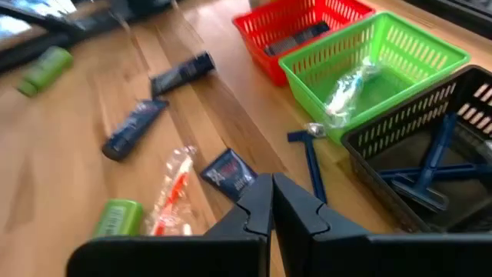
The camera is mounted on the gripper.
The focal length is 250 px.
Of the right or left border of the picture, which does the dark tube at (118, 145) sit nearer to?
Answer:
left
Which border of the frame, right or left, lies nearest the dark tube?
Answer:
left
